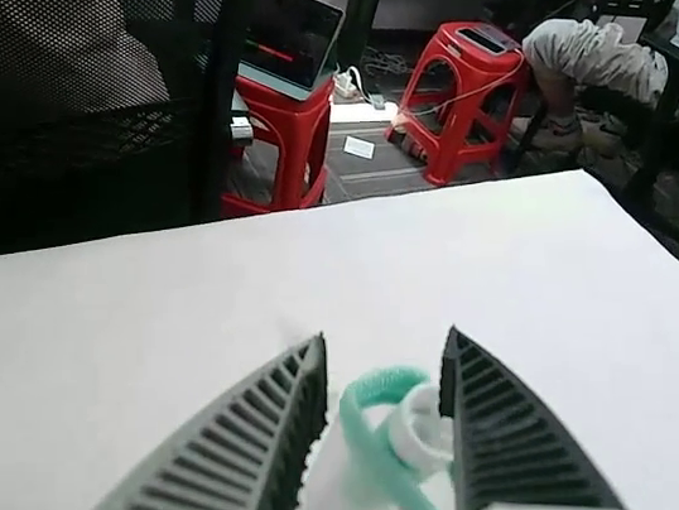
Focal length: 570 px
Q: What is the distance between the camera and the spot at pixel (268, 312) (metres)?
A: Maybe 0.451 metres.
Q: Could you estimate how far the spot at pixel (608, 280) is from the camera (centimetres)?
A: Approximately 56.9 centimetres.
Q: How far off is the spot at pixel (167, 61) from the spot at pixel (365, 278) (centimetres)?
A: Just about 35.9 centimetres.
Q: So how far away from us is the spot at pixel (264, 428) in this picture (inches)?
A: I'd say 3.9 inches.
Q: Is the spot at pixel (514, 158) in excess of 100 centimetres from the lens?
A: Yes.
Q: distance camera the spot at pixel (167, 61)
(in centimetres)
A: The depth is 65.2 centimetres.
